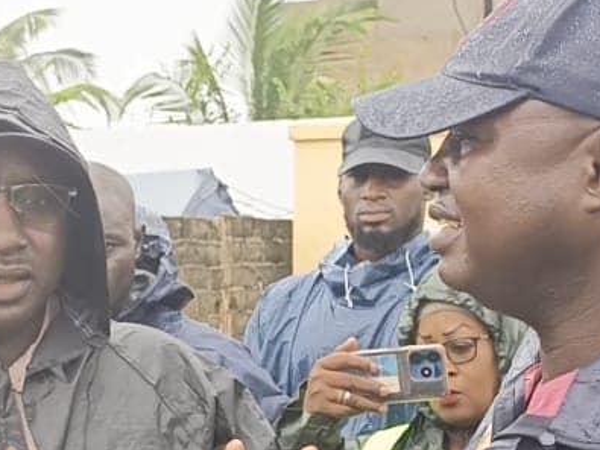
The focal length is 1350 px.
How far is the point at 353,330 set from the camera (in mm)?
5082

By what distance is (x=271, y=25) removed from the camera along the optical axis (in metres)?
19.5

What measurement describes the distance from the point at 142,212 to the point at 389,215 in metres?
1.01

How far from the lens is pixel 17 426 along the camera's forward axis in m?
2.62

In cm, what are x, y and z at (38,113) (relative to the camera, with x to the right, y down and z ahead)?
(-52, -22, 274)

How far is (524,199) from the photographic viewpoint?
180 centimetres

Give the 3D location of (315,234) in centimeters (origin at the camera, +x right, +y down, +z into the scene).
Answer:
(14, 9, 1256)

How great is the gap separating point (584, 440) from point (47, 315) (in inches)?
55.7

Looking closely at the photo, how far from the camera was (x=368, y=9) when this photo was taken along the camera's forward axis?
2080cm

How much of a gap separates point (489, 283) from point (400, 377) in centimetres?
159

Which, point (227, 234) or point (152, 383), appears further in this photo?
point (227, 234)

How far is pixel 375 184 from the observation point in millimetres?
5293

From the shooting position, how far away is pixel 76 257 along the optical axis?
2.80 m

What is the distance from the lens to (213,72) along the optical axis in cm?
1923

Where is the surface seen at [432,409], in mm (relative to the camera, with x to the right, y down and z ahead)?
(377, 527, 3829)

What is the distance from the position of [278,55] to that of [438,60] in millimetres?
12888

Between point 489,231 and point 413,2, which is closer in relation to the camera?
point 489,231

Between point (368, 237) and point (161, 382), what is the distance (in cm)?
262

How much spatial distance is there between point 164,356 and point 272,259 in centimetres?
968

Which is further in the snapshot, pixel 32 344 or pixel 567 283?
pixel 32 344

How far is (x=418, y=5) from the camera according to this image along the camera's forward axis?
3635 centimetres

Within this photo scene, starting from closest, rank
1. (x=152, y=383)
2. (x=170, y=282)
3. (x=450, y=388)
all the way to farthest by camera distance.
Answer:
(x=152, y=383), (x=450, y=388), (x=170, y=282)

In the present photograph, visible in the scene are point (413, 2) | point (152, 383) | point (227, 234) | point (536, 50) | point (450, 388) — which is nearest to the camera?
point (536, 50)
